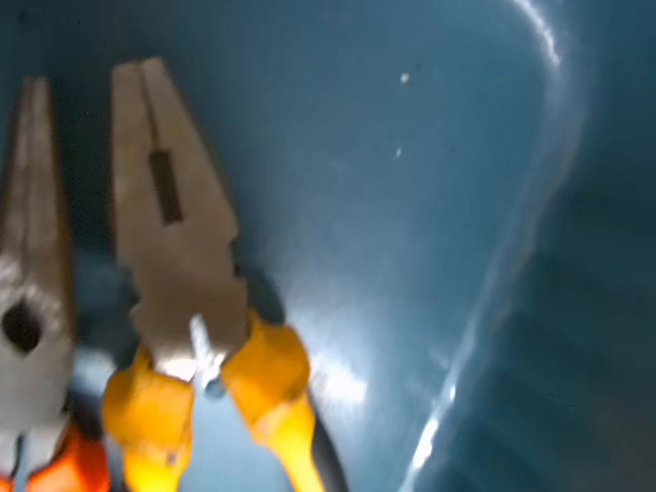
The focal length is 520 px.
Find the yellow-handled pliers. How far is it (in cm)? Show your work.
Location: (204, 339)
Opposite edges: (104, 395), (304, 349)
Size in the image = √((304 − 104)² + (395 − 349)²) = 205 px
Real size ≈ 4.4 cm
Distance = focal length × real size / size in the image = 520 × 4.4 / 205 = 11.2 cm
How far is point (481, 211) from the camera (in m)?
0.131
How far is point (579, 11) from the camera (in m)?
0.113
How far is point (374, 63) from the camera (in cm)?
11.4
